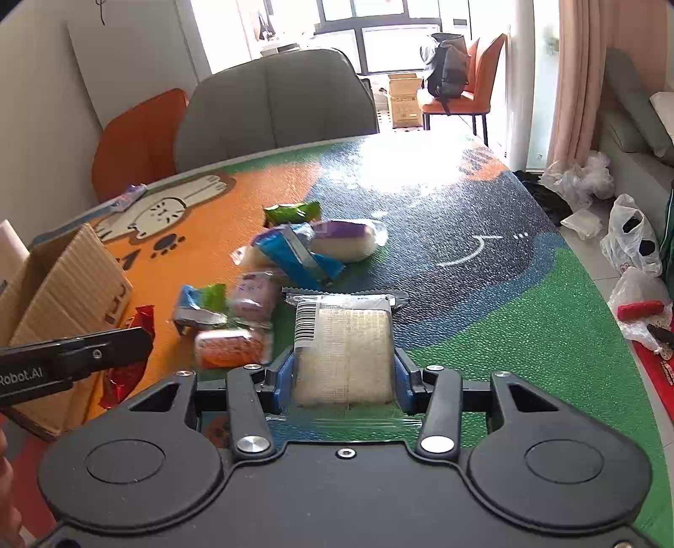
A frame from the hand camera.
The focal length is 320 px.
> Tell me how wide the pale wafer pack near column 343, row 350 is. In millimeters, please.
41 mm
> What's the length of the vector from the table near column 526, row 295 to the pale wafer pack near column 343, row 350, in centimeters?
17.5 cm
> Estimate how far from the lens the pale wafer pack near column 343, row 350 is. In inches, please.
5.0 in
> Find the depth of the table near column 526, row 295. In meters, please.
0.223 m
